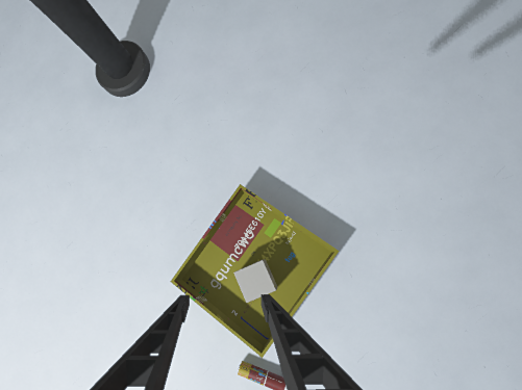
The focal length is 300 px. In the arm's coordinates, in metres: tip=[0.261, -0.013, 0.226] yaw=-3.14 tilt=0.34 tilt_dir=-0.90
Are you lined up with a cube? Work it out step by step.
Cube: at (255, 281)
Spot straight below the gripper: (262, 276)
Gap right in the picture ~ -0.008 m
Gap up in the picture ~ -0.005 m
Picture right, in the arm's axes = (cos(yaw), sin(yaw)) = (cos(-3.14), sin(-3.14)) = (-1.000, -0.002)
Picture up, in the arm's axes = (-sin(yaw), cos(yaw)) = (0.002, -1.000)
Move = gap right * picture right + gap up * picture up = -0.008 * (-1.000, -0.002) + (-0.005) * (0.002, -1.000) = (0.008, 0.005) m
New position = tip + move = (0.261, -0.013) + (0.008, 0.005) = (0.269, -0.008) m
Length of the move = sqrt(0.008**2 + 0.005**2) = 0.009 m
Lined up (within 0.02 m)? 0.009 < 0.02, so yes
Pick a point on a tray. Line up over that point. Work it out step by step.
Tray: at (243, 247)
Spot straight below the gripper: (262, 276)
Gap right in the picture ~ -0.030 m
Gap up in the picture ~ 0.039 m
Picture right, in the arm's axes = (cos(yaw), sin(yaw)) = (cos(-3.14), sin(-3.14)) = (-1.000, -0.002)
Picture up, in the arm's axes = (-sin(yaw), cos(yaw)) = (0.002, -1.000)
Move = gap right * picture right + gap up * picture up = -0.030 * (-1.000, -0.002) + 0.039 * (0.002, -1.000) = (0.030, -0.039) m
New position = tip + move = (0.261, -0.013) + (0.030, -0.039) = (0.291, -0.052) m
Length of the move = sqrt(0.030**2 + (-0.039)**2) = 0.049 m
Lined up before the move (within 0.02 m)? 0.049 >= 0.02, so no
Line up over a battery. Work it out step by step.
Battery: at (263, 377)
Spot straight below the gripper: (262, 276)
Gap right in the picture ~ -0.004 m
Gap up in the picture ~ -0.127 m
Picture right, in the arm's axes = (cos(yaw), sin(yaw)) = (cos(-3.14), sin(-3.14)) = (-1.000, -0.002)
Picture up, in the arm's axes = (-sin(yaw), cos(yaw)) = (0.002, -1.000)
Move = gap right * picture right + gap up * picture up = -0.004 * (-1.000, -0.002) + (-0.127) * (0.002, -1.000) = (0.004, 0.127) m
New position = tip + move = (0.261, -0.013) + (0.004, 0.127) = (0.265, 0.114) m
Length of the move = sqrt(0.004**2 + 0.127**2) = 0.127 m
Lined up before the move (within 0.02 m)? 0.127 >= 0.02, so no
